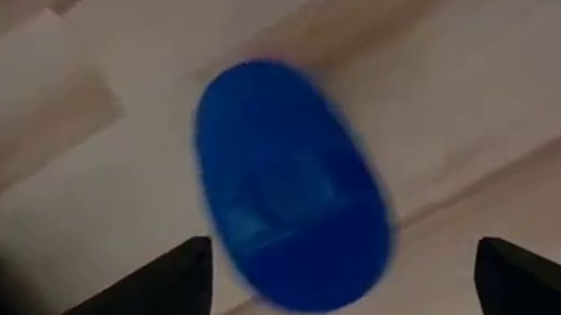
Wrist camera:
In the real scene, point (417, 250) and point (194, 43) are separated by 0.12 metres, point to point.
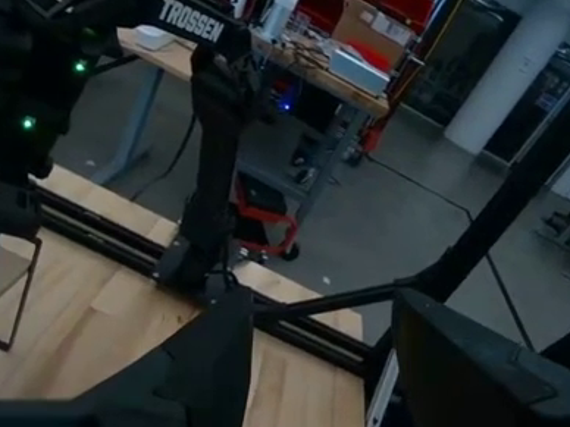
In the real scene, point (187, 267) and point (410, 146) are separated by 5.66 metres, point to point.
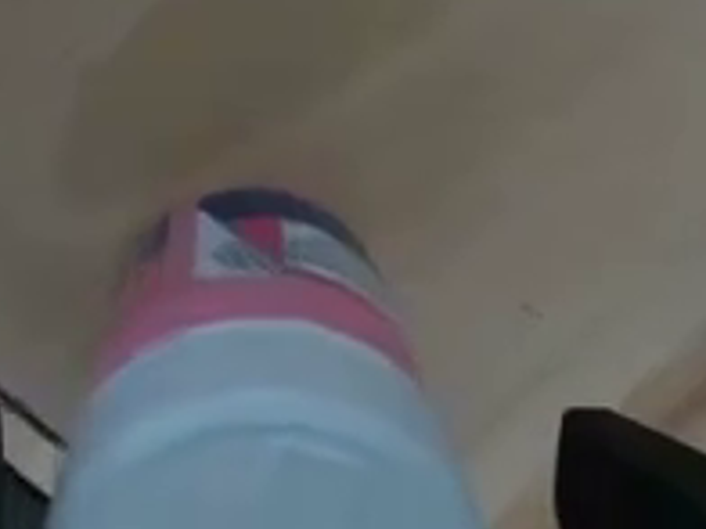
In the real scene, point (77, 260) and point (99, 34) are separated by 0.03 metres, point to point.
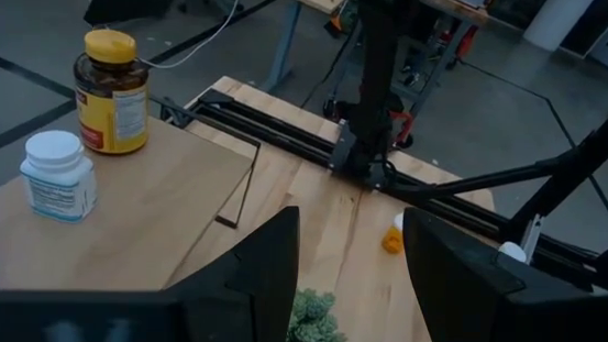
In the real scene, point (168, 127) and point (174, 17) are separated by 2.96 metres, point to point.
